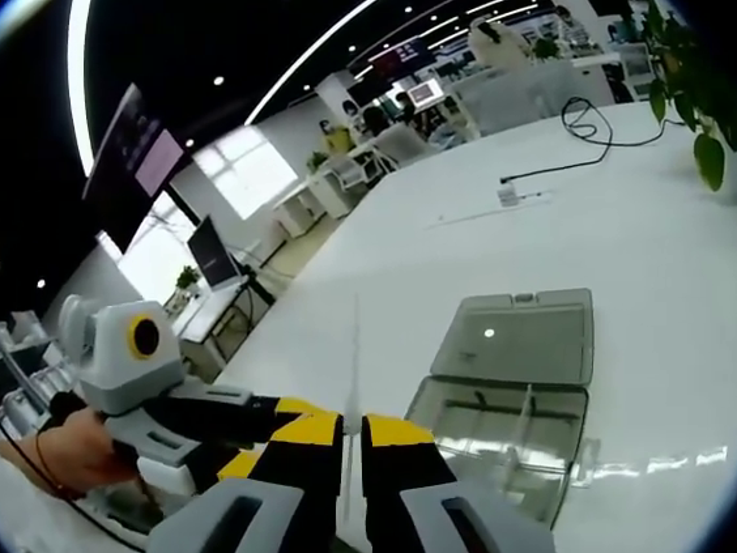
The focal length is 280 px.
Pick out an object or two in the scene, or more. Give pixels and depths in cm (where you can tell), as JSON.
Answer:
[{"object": "clear divider", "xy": [353, 351]}, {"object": "box", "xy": [501, 435], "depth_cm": 20.5}]

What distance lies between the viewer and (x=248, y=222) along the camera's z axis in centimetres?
490.2

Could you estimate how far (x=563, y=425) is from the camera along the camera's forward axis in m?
0.17

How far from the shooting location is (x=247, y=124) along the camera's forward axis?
498.2 centimetres

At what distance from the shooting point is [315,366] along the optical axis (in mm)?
458

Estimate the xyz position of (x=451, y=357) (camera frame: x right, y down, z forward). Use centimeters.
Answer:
(9.1, 8.7, 28.1)

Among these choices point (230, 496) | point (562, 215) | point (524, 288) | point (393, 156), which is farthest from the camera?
point (393, 156)

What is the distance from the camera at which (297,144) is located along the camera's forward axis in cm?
559.3

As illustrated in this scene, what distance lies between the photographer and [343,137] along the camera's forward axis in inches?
160.31

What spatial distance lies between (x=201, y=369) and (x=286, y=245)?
10.926ft

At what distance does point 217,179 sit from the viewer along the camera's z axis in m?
4.56

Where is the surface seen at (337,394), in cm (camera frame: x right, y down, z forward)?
(-4.4, 17.2, 37.6)

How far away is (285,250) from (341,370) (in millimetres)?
4813

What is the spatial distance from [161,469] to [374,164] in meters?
3.91

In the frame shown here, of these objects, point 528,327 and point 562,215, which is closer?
point 528,327

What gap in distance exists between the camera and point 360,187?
4040mm

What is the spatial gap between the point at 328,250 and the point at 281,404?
0.76 m

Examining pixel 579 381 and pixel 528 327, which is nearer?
pixel 579 381
